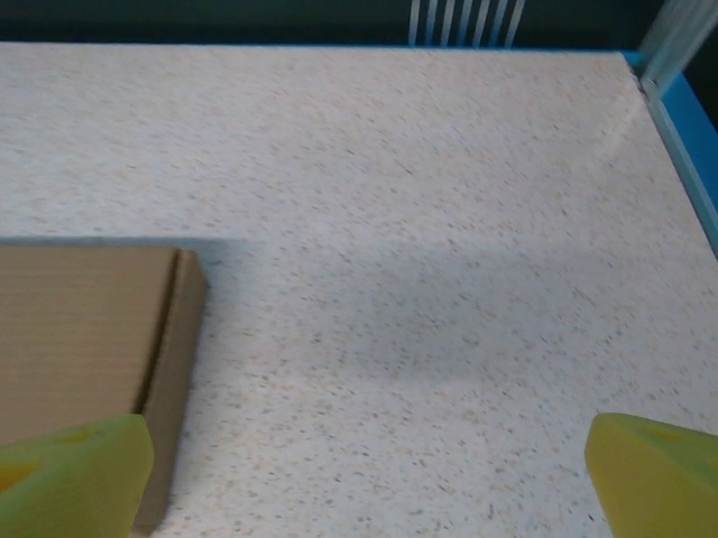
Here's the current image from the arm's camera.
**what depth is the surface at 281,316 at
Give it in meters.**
0.319 metres

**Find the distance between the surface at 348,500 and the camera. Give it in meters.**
0.259 metres

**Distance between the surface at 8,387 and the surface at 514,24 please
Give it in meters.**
0.552 metres

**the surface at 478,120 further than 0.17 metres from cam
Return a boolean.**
true

